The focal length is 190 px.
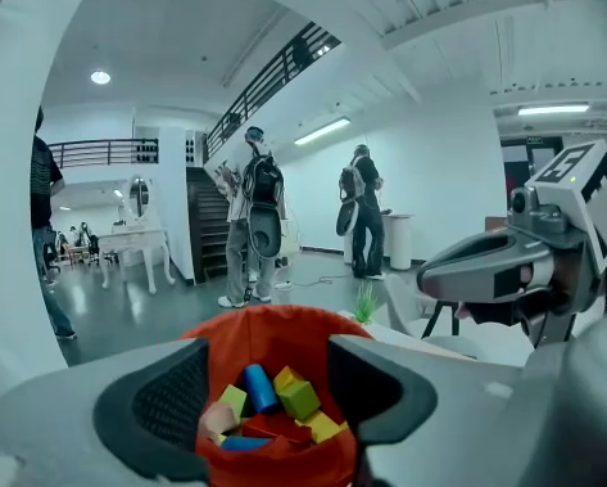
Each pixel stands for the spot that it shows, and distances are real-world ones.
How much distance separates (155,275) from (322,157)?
146.97 inches

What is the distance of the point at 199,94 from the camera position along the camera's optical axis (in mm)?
4793

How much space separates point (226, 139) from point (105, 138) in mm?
3790

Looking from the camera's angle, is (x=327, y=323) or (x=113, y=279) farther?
(x=113, y=279)

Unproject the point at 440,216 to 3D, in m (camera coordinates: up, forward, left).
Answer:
(0.371, 2.535, -1.943)

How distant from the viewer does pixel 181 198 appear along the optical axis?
205.0 centimetres

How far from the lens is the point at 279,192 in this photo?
1.638 metres

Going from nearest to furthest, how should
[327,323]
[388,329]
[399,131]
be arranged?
[327,323]
[388,329]
[399,131]

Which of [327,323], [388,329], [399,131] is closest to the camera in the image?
[327,323]

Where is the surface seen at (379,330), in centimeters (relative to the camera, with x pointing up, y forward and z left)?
(-22.3, 47.7, -20.1)

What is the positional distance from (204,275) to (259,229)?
1274mm

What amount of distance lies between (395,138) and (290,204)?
8.518 ft

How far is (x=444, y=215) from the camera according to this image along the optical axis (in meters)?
2.498

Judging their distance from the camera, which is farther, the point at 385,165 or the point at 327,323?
the point at 385,165

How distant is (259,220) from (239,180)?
0.396m

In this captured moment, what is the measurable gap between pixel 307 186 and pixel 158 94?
5.417 m

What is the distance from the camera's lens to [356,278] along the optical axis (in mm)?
2531

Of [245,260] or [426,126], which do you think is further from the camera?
[426,126]

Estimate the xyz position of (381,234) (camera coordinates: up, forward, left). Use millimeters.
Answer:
(114, 2479, -1007)

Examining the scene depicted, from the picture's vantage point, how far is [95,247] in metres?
3.005

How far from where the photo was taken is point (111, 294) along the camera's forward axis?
165.2 cm

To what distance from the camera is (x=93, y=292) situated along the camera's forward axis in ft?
5.323

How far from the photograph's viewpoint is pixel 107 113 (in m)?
3.232
